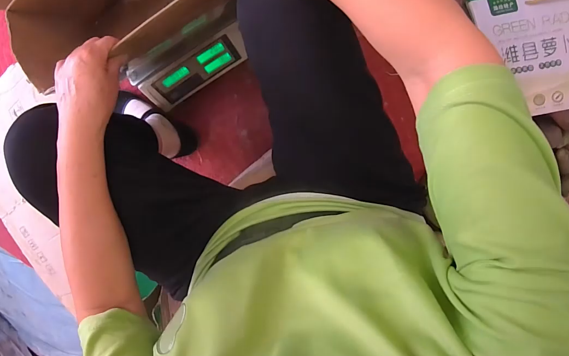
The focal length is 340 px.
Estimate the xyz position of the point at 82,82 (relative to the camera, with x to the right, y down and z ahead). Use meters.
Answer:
(-0.196, -0.084, 0.271)

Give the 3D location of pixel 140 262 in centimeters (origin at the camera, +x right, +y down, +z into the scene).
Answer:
(-20.3, 12.7, 43.9)

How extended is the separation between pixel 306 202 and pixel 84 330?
27.4cm

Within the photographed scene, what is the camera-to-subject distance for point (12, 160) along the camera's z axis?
0.958 ft

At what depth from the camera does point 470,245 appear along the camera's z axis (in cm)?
16.8

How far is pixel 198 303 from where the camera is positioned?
273 millimetres

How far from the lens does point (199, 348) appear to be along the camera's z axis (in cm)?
23.2

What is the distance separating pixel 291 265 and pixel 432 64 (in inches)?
7.74

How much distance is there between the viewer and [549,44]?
0.434 m

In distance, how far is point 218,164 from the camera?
0.726 m

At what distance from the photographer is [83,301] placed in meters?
0.282

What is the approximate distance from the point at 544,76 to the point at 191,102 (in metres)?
0.741

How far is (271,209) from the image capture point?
382 millimetres

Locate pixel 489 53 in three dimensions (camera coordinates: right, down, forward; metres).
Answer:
(0.132, -0.075, 0.175)

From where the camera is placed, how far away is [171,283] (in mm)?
434
